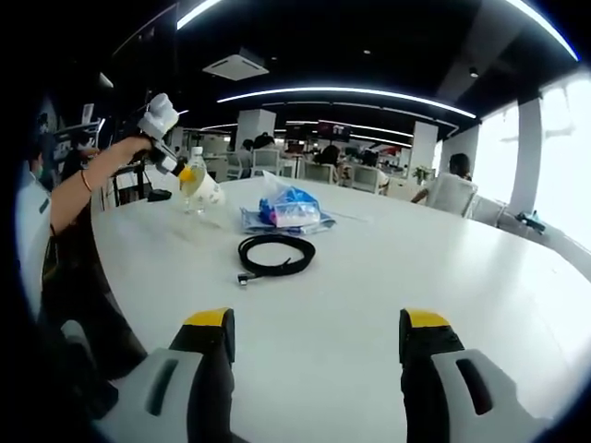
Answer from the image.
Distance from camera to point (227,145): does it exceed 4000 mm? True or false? true
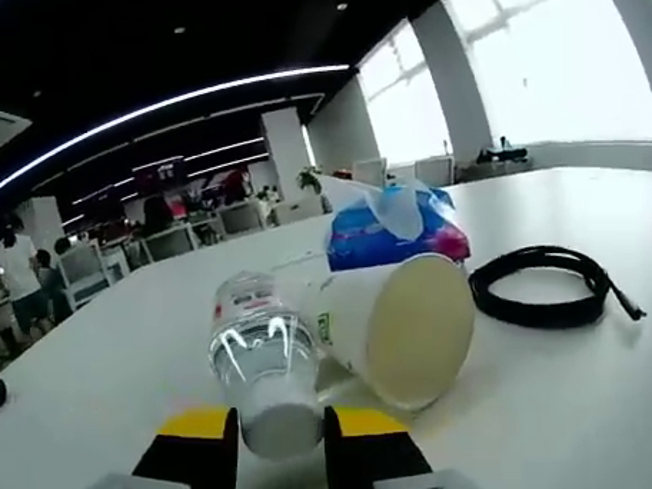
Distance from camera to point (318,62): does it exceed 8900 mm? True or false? false
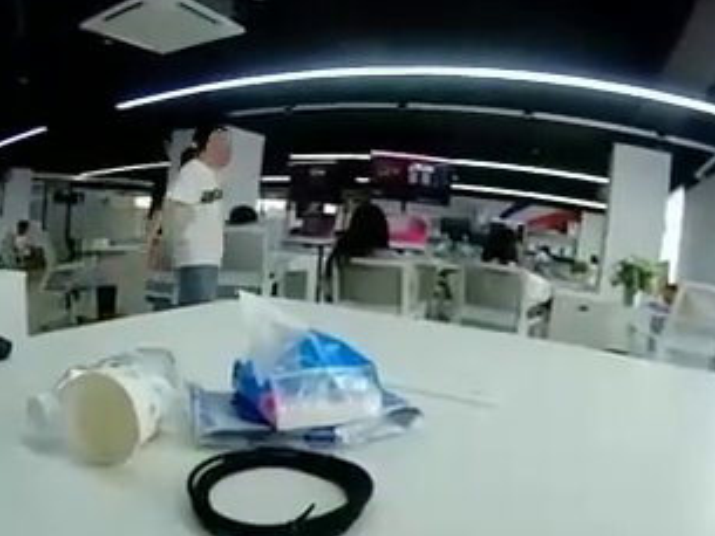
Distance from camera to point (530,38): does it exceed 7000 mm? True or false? false
